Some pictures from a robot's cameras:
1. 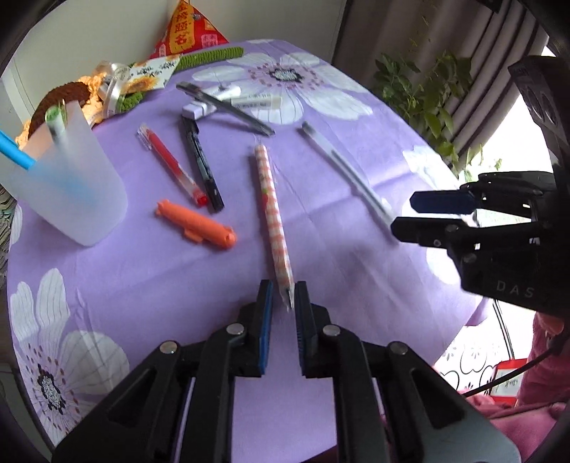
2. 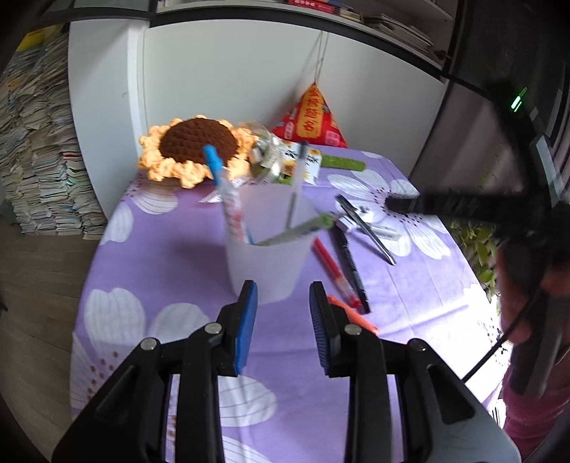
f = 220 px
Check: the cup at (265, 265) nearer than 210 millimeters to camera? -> Yes.
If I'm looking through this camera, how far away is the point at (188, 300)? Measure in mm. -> 194 millimeters.
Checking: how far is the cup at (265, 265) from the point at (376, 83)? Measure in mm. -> 724 millimeters.
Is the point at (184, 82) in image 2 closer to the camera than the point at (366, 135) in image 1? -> No.
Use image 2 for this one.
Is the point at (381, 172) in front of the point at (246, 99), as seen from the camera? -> Yes.
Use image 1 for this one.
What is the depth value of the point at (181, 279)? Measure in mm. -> 131 millimeters.
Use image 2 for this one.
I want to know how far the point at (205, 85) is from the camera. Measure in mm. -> 485 millimeters.
